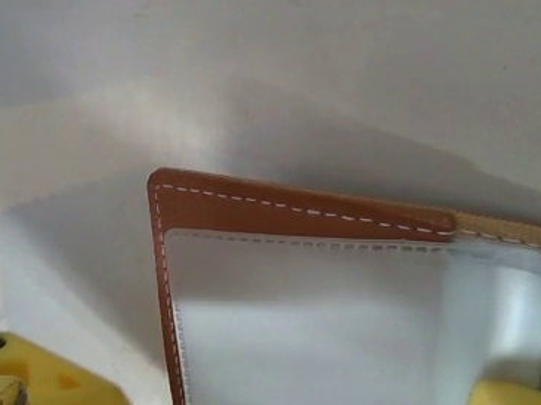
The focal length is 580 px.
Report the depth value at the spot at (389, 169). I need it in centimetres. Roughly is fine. around 10 centimetres
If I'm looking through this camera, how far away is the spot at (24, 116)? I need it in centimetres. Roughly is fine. around 20 centimetres
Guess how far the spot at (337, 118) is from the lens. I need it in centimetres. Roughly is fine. around 11 centimetres
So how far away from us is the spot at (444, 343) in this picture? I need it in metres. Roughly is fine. around 0.10 metres
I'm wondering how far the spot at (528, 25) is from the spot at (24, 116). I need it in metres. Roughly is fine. around 0.18 metres
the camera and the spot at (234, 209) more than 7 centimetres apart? yes
